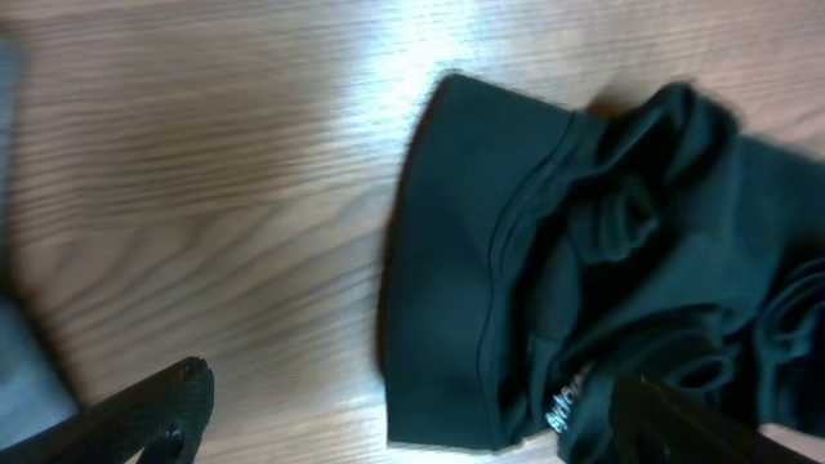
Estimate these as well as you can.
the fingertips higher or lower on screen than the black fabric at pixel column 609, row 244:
lower
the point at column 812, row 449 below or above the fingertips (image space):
below
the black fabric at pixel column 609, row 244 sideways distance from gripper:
91 mm to the right
